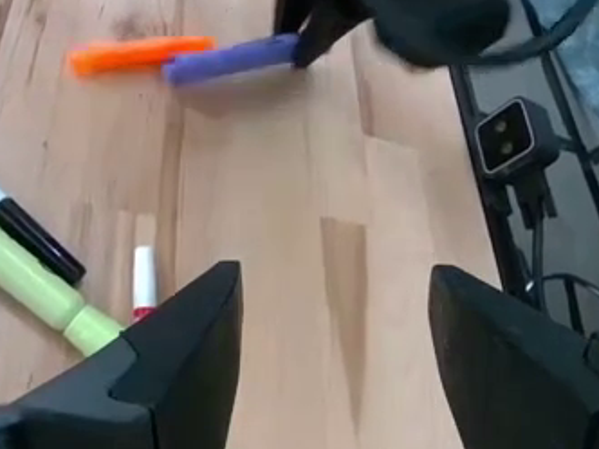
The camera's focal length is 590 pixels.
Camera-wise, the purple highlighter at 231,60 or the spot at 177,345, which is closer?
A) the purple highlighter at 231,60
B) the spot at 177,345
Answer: B) the spot at 177,345
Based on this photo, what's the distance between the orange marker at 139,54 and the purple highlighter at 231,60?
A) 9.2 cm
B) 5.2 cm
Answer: B) 5.2 cm
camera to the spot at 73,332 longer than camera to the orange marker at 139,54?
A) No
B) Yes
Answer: A) No
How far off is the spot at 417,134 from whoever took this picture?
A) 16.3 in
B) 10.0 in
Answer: A) 16.3 in
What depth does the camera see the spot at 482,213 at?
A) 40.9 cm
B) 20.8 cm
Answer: A) 40.9 cm
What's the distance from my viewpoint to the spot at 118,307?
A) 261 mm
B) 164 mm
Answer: A) 261 mm
